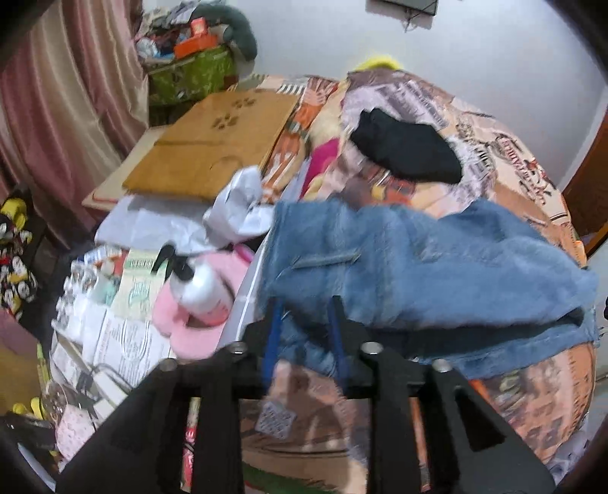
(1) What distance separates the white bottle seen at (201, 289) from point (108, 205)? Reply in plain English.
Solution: My estimate is 24 in.
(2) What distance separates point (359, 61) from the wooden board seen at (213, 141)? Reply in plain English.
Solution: My estimate is 49 in.
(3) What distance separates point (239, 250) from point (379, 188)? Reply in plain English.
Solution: My estimate is 10 in.
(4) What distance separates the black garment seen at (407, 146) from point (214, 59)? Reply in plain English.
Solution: My estimate is 50 in.
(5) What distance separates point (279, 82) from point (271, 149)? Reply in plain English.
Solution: My estimate is 22 in.
